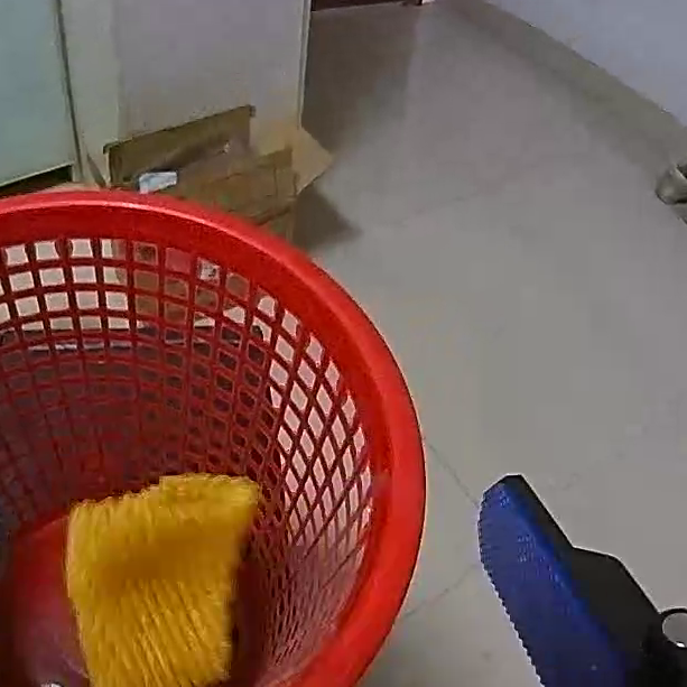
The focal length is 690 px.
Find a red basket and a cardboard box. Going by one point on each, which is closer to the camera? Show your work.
Red basket: at (58, 351), depth ≈ 27.8 cm
Cardboard box: at (245, 169), depth ≈ 96.1 cm
Depths: 27.8 < 96.1
Answer: red basket
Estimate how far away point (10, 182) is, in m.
1.260
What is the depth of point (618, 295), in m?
1.174
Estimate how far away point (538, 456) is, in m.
0.936
